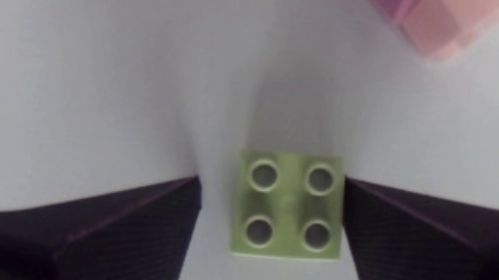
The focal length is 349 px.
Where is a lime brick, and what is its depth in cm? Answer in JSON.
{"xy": [288, 204], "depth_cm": 9.5}
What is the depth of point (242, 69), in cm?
13.3
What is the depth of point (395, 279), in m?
0.072
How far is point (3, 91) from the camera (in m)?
0.128
